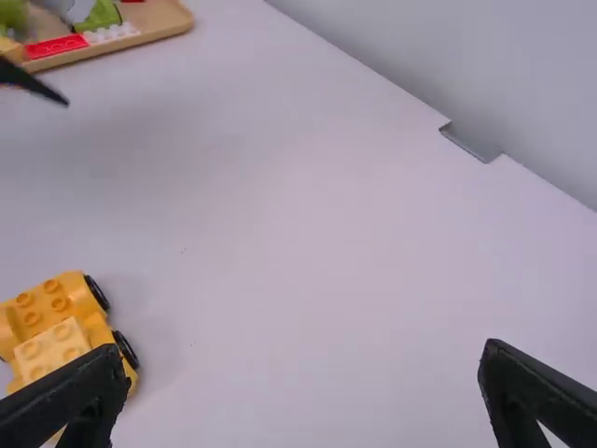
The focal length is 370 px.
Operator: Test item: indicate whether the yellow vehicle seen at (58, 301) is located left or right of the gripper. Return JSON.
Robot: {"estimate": "left"}
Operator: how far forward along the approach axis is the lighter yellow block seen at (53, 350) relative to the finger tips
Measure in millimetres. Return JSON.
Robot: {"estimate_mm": 75}
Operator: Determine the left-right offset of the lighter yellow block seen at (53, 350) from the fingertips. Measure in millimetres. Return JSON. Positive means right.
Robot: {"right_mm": -133}
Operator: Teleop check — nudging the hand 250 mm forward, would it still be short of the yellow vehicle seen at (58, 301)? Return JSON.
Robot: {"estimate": false}
